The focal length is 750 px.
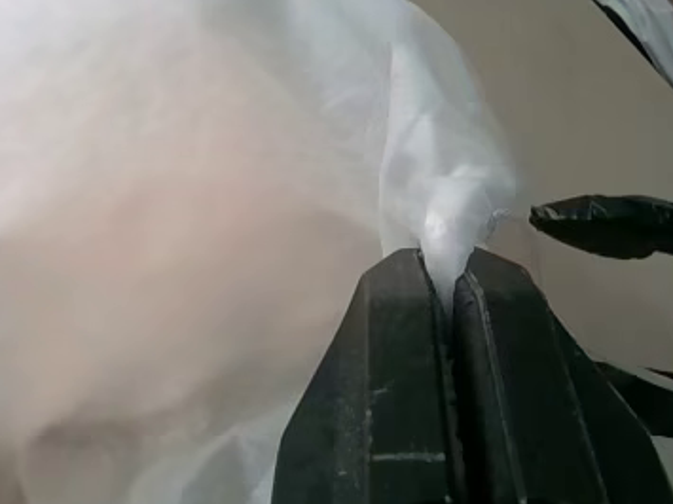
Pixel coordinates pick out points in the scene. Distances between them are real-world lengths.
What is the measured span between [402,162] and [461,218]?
15mm

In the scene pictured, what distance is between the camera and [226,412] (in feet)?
0.36

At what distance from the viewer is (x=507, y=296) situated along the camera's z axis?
7.6cm

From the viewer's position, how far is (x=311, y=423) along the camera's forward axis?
0.07 meters

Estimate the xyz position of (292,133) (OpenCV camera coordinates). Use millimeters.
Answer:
(-7, -19, 117)

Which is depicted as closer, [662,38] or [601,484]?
[601,484]

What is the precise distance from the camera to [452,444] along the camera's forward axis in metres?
0.07

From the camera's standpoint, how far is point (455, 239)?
0.284 feet

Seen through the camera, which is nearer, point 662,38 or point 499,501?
point 499,501

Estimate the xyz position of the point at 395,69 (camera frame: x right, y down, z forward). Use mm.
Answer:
(9, -27, 109)

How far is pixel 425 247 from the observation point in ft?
0.29

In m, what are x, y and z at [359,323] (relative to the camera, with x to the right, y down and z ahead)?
(0.002, 0.007, 0.075)

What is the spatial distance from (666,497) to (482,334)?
0.02 metres

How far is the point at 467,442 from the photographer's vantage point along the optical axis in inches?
2.69

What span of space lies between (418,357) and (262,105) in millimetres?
61

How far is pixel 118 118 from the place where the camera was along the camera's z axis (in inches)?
4.74

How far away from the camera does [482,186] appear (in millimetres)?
91

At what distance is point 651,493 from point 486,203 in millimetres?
40

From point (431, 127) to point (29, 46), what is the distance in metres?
0.07

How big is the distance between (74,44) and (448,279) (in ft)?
0.26
